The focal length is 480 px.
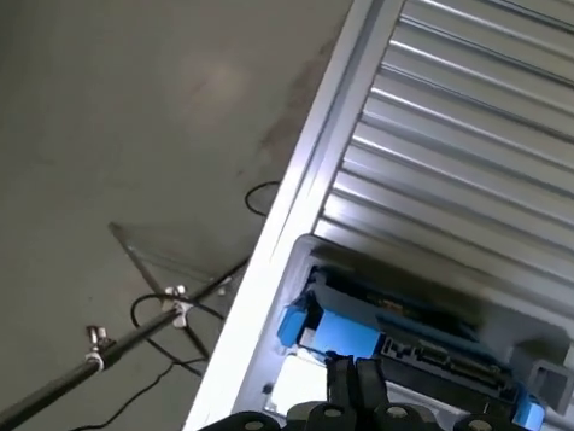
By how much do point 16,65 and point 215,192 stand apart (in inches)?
25.77

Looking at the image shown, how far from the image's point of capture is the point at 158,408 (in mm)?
1252

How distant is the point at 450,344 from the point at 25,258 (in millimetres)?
1314

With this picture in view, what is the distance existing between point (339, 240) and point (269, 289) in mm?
65

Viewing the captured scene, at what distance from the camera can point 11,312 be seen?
1.302 metres

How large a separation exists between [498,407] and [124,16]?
1344mm

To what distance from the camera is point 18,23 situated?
4.280ft

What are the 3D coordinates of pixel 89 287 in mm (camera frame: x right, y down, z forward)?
(-512, 188, 1272)

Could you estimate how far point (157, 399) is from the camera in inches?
49.29

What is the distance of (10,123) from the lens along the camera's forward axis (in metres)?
1.305

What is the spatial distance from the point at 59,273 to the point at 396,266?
3.784 feet

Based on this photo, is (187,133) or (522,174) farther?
(187,133)

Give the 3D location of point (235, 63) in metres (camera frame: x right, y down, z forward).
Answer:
(-0.133, -0.397, 1.231)

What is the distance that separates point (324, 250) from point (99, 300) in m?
1.063

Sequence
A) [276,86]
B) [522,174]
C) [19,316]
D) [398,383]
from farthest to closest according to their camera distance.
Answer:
[19,316]
[276,86]
[522,174]
[398,383]

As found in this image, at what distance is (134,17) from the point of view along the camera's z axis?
126.9cm

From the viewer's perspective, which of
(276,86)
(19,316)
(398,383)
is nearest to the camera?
(398,383)

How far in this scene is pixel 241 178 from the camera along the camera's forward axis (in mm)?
1223

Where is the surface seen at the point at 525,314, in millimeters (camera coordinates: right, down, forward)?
(177, 74, 345)

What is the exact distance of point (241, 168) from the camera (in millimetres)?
1224

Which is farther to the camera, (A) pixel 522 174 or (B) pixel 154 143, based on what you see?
(B) pixel 154 143

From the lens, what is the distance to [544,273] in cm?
34.6

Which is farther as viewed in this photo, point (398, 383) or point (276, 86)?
point (276, 86)
